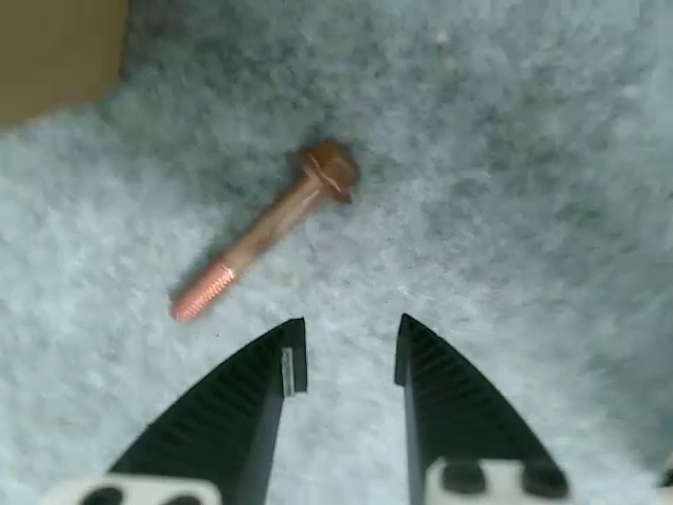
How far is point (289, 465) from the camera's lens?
19.7cm

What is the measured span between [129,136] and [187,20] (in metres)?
0.036

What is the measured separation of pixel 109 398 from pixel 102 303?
0.132 feet

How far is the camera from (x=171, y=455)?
8.3 centimetres

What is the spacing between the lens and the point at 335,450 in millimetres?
195

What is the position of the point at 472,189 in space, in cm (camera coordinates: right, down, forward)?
(4.4, -2.0, 15.0)

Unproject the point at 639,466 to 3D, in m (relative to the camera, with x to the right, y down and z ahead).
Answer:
(0.137, 0.096, 0.212)

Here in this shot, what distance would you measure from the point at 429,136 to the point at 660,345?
12.8cm

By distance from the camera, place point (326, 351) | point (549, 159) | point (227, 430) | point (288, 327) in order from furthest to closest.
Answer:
point (326, 351), point (549, 159), point (288, 327), point (227, 430)

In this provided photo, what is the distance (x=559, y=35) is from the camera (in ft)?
0.435

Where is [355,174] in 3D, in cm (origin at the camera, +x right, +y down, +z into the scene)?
(0.7, -2.4, 14.4)

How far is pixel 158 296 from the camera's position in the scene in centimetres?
15.7

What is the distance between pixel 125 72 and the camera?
128 mm

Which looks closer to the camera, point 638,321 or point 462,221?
point 462,221

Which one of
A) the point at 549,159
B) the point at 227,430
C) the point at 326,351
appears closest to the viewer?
the point at 227,430

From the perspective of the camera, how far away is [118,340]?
16.4 cm

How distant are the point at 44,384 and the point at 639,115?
216mm

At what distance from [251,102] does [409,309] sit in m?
0.087

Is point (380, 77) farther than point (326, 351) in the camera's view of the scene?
No

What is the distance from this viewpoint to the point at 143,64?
127mm

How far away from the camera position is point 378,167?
144mm

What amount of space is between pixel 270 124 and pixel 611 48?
100 mm
